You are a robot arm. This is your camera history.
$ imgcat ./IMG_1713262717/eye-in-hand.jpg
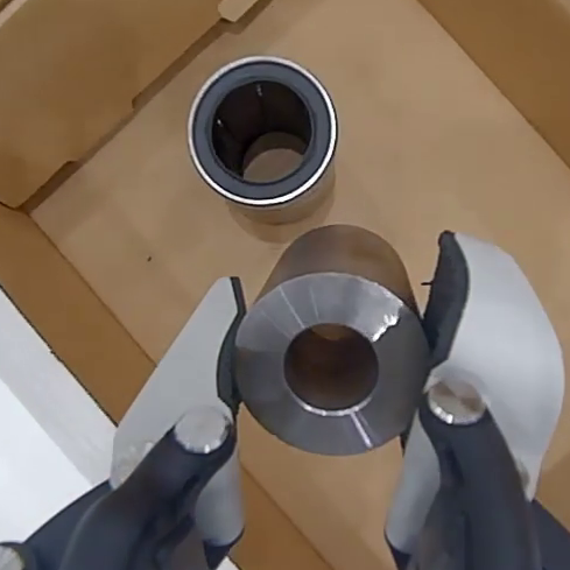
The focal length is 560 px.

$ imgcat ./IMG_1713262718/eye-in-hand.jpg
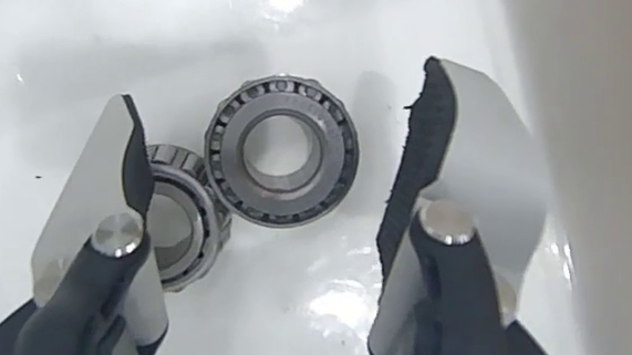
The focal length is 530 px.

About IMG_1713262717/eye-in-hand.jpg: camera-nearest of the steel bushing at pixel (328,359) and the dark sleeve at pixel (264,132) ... the steel bushing
